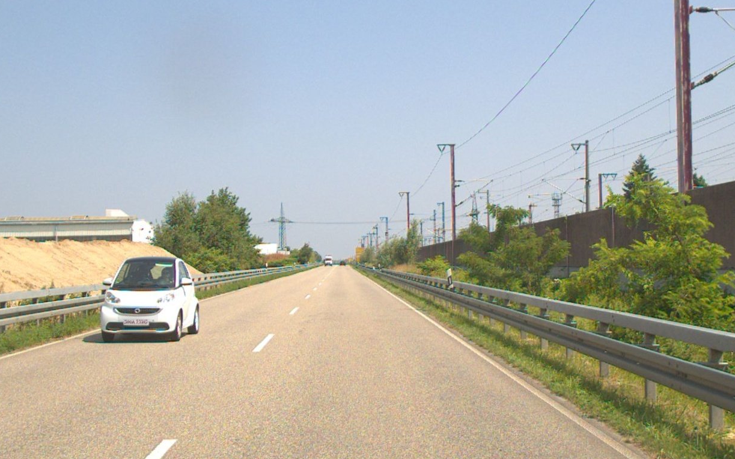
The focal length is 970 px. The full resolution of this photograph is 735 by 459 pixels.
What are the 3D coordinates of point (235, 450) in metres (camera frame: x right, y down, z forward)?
(-1.07, 1.70, 7.82)

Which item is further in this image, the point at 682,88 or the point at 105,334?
the point at 682,88

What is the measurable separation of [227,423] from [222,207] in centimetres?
7075

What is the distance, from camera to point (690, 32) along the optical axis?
95.2 ft

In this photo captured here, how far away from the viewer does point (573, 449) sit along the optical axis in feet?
26.3

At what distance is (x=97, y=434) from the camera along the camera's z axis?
8.60m

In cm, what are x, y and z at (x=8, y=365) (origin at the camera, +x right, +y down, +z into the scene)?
(-530, 191, 1427)

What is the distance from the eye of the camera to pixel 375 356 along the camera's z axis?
15532 millimetres

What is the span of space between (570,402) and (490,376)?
2.33m

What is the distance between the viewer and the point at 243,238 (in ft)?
249

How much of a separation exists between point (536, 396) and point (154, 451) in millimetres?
5107

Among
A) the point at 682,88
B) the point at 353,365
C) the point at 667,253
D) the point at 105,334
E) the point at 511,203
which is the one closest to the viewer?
the point at 353,365

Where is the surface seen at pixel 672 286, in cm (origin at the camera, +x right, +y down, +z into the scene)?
(581, 105, 1847)

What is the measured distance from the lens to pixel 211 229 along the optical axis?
74918mm

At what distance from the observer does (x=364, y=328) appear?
71.5 ft

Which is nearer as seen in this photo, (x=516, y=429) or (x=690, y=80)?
(x=516, y=429)

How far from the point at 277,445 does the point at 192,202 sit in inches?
2708

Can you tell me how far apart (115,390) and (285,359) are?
3909 mm

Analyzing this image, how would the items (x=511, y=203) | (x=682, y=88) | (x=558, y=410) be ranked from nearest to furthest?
(x=558, y=410) < (x=682, y=88) < (x=511, y=203)

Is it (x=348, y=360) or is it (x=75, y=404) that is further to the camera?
(x=348, y=360)

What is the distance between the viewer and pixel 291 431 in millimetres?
8651

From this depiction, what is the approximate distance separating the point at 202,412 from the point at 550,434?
135 inches

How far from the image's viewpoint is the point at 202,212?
75.9 m
